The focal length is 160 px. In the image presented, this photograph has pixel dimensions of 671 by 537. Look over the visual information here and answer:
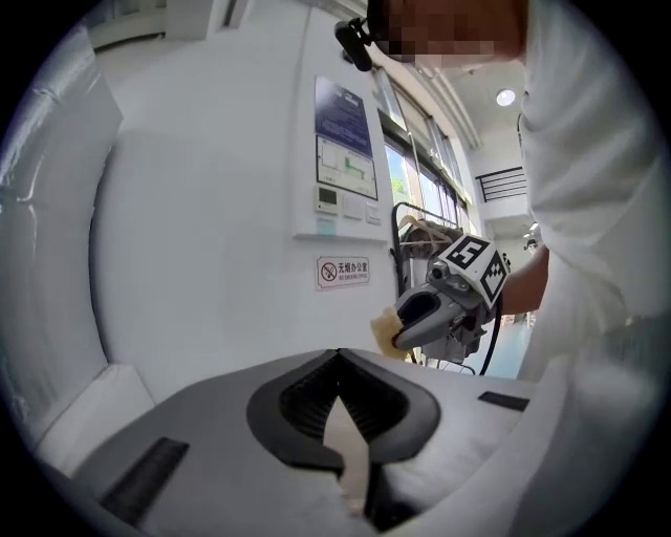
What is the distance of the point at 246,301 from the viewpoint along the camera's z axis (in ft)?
1.30

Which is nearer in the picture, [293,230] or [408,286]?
[293,230]

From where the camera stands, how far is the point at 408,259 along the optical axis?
880 millimetres

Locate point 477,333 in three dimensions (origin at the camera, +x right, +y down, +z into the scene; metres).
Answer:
(0.213, 0.096, 0.181)

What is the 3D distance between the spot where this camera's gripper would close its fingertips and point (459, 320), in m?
0.18

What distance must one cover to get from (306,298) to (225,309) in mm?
242

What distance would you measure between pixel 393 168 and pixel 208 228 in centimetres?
167.4

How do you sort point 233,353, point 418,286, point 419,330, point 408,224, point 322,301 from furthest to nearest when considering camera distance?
point 408,224, point 322,301, point 233,353, point 418,286, point 419,330

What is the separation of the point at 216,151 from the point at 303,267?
1.490 ft

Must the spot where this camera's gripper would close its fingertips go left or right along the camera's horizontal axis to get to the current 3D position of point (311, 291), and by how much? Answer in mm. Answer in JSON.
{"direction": "left", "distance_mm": 89}

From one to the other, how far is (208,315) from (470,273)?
54.3cm

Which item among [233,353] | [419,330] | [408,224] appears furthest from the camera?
[408,224]

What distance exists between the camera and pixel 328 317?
0.55 metres

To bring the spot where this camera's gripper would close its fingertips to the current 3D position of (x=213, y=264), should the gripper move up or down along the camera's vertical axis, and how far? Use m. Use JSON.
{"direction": "up", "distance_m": 0.065}

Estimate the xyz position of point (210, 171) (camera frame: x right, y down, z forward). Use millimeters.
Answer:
(-353, -275, 329)

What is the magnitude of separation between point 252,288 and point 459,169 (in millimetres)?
4407

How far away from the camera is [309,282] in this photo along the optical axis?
20.08 inches

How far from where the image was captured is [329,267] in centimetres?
55.3

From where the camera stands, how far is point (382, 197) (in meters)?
0.67

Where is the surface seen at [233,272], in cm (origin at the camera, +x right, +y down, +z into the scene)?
(-27.6, 0.8, 37.9)

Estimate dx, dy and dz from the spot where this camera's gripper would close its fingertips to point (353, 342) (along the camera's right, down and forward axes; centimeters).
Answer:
(6.2, 24.3, 49.2)

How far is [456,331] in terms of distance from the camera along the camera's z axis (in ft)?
0.66

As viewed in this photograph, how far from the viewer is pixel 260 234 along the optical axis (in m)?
0.42

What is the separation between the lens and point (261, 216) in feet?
1.39

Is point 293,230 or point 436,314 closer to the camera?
point 436,314

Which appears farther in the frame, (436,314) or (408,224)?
(408,224)

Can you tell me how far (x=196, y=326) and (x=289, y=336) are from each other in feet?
0.88
